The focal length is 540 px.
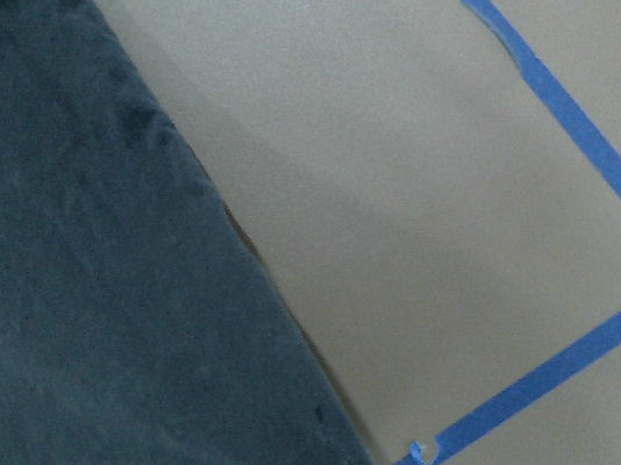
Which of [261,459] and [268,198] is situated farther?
[268,198]

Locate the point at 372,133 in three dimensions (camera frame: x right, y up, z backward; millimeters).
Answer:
(26, 42, -227)

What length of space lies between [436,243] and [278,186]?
7.1 centimetres

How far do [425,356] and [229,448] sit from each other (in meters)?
0.086

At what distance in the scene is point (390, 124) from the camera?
0.740 feet

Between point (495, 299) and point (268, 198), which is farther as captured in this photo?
point (268, 198)

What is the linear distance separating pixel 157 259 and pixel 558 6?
0.197 m

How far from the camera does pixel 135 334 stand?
9.09 inches

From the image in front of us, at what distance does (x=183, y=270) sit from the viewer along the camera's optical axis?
23.0 cm

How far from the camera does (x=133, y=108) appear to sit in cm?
23.9

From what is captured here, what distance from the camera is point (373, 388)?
218 mm

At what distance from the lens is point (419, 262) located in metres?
0.219

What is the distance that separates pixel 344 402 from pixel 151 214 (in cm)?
11.4

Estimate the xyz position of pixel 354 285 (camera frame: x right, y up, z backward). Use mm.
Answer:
(18, -22, -223)

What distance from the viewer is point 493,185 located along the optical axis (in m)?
0.215

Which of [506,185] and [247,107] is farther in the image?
[247,107]

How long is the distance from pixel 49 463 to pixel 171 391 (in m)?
0.064

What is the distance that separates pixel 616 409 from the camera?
0.200 meters

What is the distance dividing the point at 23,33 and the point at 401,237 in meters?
0.202

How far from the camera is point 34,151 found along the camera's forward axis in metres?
0.250

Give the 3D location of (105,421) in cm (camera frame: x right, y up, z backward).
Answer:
(-8.6, -7.9, -22.8)
